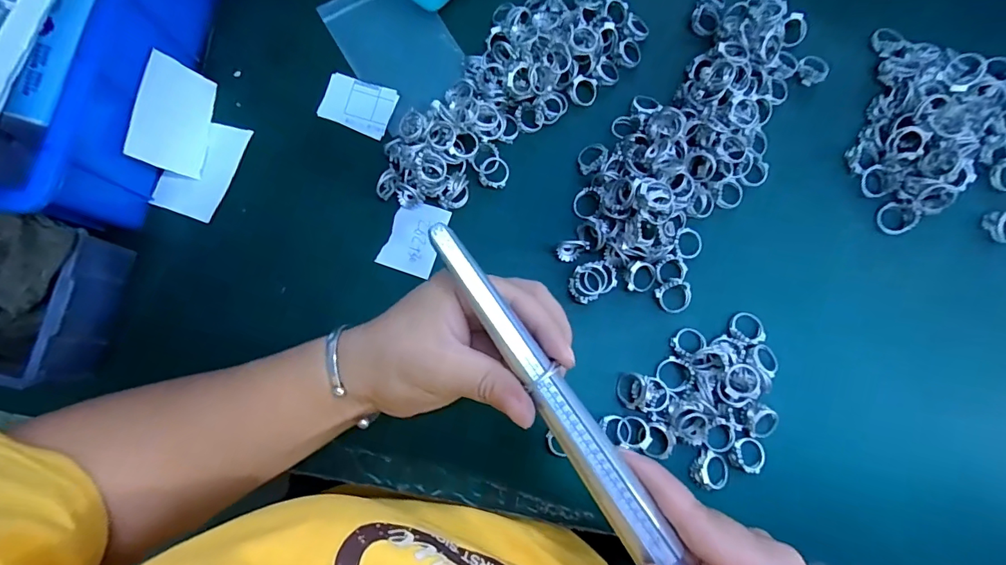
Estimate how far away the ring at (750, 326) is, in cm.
31.7
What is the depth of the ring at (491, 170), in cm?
33.6
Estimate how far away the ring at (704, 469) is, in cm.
29.8
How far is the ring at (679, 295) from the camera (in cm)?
31.9
